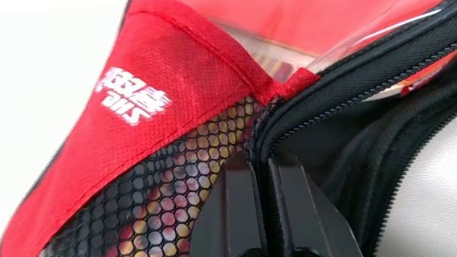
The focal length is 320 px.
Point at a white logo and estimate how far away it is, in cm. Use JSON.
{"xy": [135, 100], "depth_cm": 10.5}
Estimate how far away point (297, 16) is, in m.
0.15
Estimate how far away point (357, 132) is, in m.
0.12
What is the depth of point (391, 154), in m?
0.12
